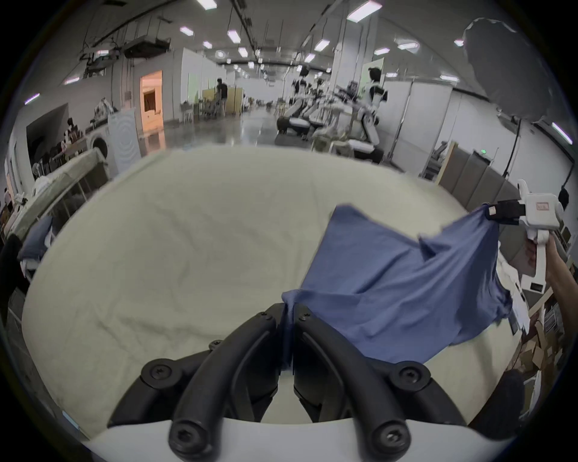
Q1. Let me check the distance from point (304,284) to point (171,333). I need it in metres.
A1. roughly 0.222 m

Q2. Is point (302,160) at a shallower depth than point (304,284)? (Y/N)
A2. N

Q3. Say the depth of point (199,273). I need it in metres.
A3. roughly 0.261 m

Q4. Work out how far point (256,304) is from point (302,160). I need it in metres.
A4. roughly 0.691 m

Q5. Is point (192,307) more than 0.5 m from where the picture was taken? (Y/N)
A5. N

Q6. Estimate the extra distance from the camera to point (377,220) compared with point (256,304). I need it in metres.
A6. roughly 0.229 m

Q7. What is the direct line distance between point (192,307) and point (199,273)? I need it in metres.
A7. roughly 0.063 m

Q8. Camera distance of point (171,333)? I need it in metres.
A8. roughly 0.177 m

